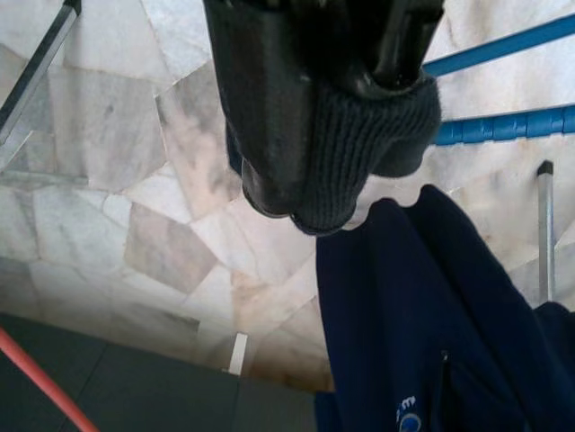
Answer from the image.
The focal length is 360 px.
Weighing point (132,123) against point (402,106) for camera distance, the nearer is point (402,106).
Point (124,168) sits 897 mm from the camera.
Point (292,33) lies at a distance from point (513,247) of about 1041 mm.
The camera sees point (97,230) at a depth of 1011 mm.
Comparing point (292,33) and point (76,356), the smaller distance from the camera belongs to point (292,33).
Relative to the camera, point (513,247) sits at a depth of 929 mm.
